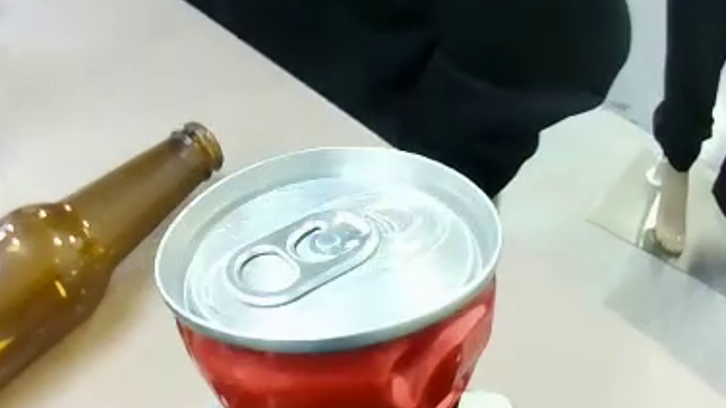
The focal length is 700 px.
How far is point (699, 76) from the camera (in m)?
1.10
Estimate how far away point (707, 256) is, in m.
1.28
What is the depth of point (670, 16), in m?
1.07
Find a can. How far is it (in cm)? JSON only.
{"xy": [324, 279], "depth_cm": 10.4}
